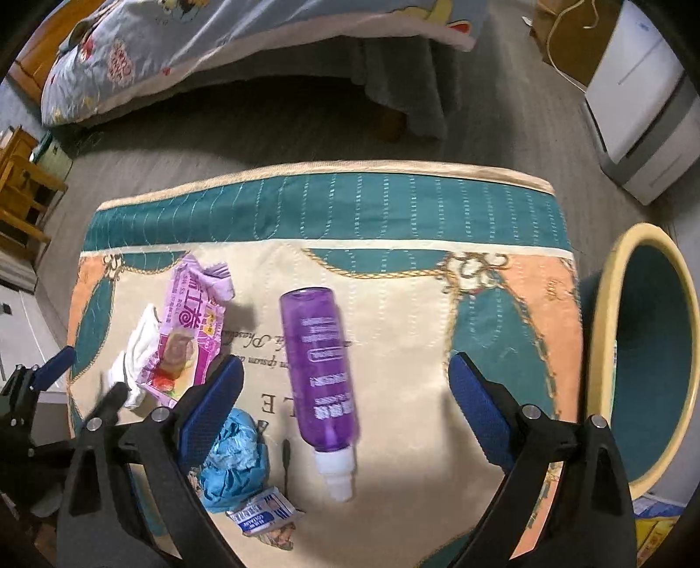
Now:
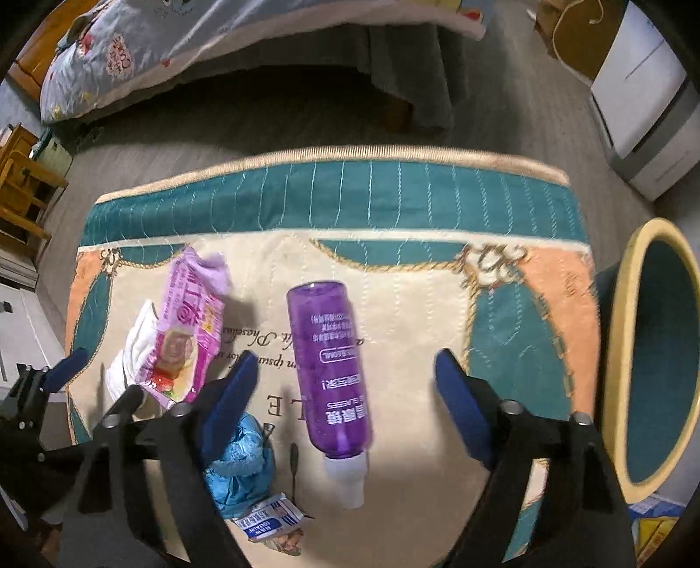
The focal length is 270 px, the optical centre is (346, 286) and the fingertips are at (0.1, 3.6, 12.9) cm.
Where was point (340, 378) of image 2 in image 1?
[327, 376]
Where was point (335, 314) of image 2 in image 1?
[324, 317]
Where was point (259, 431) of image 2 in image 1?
[253, 427]
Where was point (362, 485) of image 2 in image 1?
[350, 478]
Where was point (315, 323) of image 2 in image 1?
[305, 325]
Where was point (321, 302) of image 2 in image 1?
[311, 307]
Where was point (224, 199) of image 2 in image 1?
[222, 210]
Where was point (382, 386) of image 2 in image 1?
[368, 384]
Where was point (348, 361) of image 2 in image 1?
[335, 360]
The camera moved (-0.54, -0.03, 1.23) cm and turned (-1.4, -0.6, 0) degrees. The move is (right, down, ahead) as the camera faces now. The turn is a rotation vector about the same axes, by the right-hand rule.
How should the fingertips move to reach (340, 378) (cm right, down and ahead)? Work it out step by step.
In image 1: (327, 376)
Lens distortion: small
Without the rotation = (327, 376) rotated by (1.4, 0.6, 0) degrees = (330, 369)
Disparity in x = 330 - 340 = -10 px
Pixels from centre = 330 - 346 = -16 px
Depth = (focal length * move right - pixels from centre * move ahead) / disparity = (270 * (-0.54) - (-16) * 1.23) / (-10) = (-145.8 - (-19.68)) / (-10) = -126.12 / (-10) = 12.6 cm
Right of the camera: about -0.3 cm
Down from the camera: about 4.5 cm
Offset = (right, down, depth) - fingertips = (-0.3, 4.5, 12.6) - (0.1, 3.6, 12.9) = (-0.4, 0.9, -0.3) cm
If I closed now, would that point be between the fingertips? yes
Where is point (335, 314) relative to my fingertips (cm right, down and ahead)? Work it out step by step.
In image 1: (324, 317)
Lens distortion: small
Without the rotation = (324, 317) rotated by (1.4, 0.6, 0) degrees = (327, 310)
Disparity in x = 327 - 335 = -8 px, too small to triangulate
Depth: about 12.9 cm
Right of the camera = (x - centre x) * depth / focal length = (335 - 346) * 12.9 / 270 = -0.5 cm
Down from the camera = (y - centre y) * depth / focal length = (314 - 286) * 12.9 / 270 = 1.3 cm
Offset = (right, down, depth) - fingertips = (-0.5, 1.3, 12.9) - (0.1, 3.6, 12.9) = (-0.6, -2.3, 0.0) cm
If I closed now, would that point be between the fingertips? no
